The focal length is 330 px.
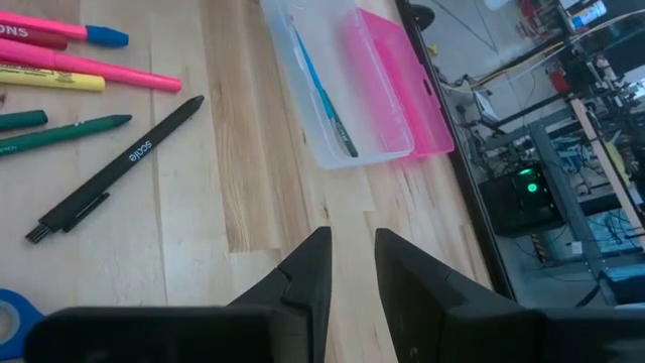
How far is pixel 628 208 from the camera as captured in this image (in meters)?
2.211

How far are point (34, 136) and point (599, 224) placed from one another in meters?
3.341

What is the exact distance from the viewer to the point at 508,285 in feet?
1.550

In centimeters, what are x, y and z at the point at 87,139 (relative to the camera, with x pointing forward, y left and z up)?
(19.6, 14.3, 2.7)

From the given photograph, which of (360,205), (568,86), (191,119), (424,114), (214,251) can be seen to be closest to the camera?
(214,251)

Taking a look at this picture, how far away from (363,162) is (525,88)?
3528 millimetres

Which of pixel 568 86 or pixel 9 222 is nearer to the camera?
pixel 9 222

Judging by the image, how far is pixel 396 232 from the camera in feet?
1.218

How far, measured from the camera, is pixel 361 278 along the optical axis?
309 millimetres

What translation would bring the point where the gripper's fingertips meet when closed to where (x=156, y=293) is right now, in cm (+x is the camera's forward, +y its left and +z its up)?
(8.3, 10.9, -4.7)

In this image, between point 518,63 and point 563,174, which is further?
point 518,63

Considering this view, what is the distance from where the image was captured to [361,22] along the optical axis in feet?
1.332

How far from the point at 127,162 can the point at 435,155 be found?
0.425 metres

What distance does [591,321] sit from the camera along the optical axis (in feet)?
0.115

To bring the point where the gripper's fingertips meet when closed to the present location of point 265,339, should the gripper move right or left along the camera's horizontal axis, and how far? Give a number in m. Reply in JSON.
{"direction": "left", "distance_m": 0.017}

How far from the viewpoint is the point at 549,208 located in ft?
7.884

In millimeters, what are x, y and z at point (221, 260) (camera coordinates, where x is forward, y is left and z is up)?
(225, 71, -53)

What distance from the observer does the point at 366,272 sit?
12.42 inches

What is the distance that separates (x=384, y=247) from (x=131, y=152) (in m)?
0.180

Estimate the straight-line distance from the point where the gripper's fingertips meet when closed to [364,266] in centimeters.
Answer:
21.8

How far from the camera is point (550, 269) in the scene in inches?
107.34

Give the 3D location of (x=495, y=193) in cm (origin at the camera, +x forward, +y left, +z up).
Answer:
(263.8, -138.8, -7.7)

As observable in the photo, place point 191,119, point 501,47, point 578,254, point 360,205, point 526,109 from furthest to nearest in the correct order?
point 501,47 → point 526,109 → point 578,254 → point 360,205 → point 191,119

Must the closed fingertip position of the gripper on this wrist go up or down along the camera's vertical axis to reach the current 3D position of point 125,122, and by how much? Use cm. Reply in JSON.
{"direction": "up", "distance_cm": 5.9}

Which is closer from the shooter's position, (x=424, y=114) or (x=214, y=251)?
(x=214, y=251)

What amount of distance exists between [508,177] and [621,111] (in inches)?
38.93

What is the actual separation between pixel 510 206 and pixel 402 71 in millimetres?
2478
